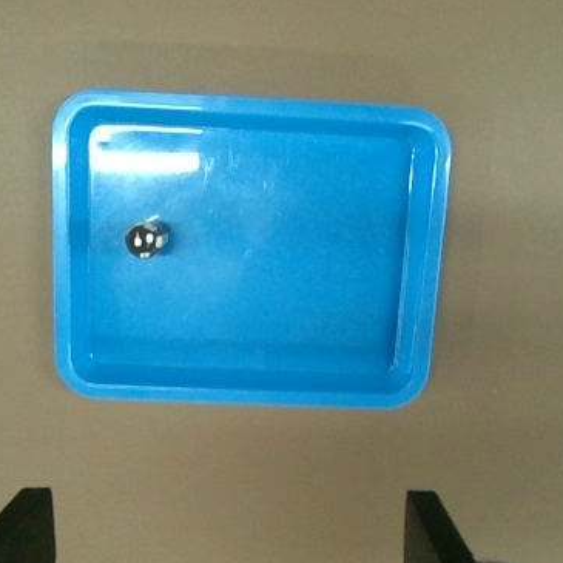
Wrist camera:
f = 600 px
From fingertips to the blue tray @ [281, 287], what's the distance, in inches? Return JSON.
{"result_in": 15.4}
